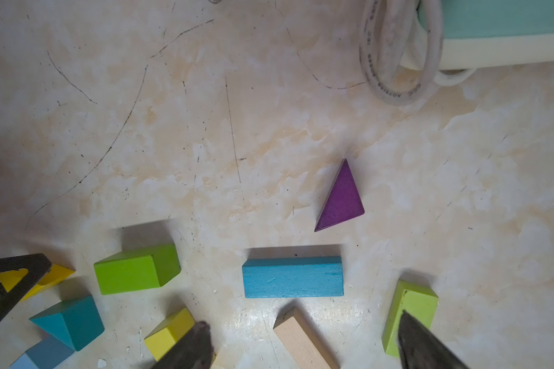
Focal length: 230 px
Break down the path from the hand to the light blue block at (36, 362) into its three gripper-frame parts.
27.3 cm left / 15.4 cm down / 7.8 cm forward
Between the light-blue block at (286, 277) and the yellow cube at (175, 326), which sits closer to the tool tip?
the light-blue block
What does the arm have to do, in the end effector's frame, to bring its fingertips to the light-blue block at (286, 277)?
1.8 cm left / 6.1 cm down / 9.4 cm forward
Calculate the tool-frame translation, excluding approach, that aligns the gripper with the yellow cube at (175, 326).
12.3 cm left / 10.8 cm down
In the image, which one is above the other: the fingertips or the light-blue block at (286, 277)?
the light-blue block at (286, 277)
